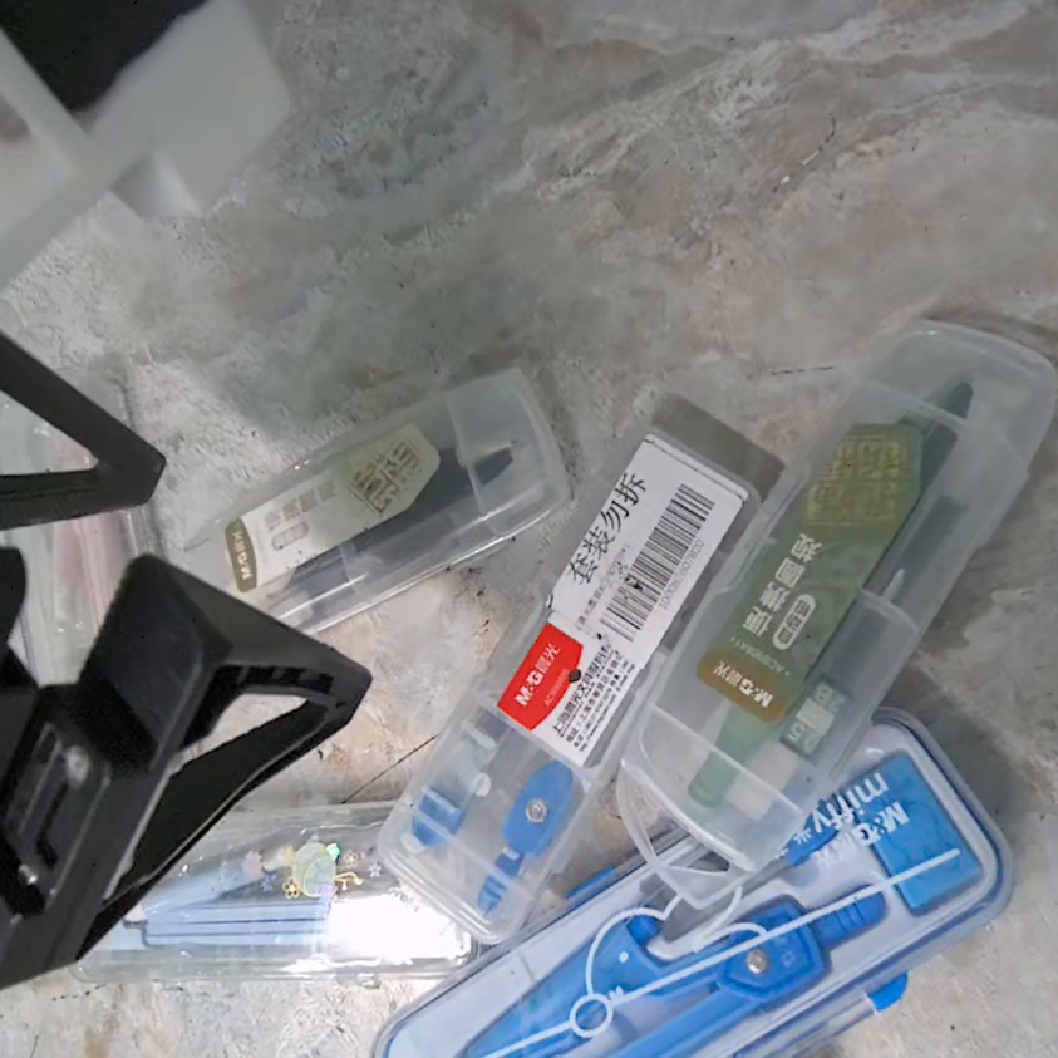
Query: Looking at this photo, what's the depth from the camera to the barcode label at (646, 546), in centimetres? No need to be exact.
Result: 22 cm
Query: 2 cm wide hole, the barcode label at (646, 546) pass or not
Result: no
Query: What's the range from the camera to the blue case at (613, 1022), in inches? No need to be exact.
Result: 8 in
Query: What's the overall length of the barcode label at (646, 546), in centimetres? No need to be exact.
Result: 8 cm
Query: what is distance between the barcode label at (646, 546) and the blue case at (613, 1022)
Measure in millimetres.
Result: 109 mm
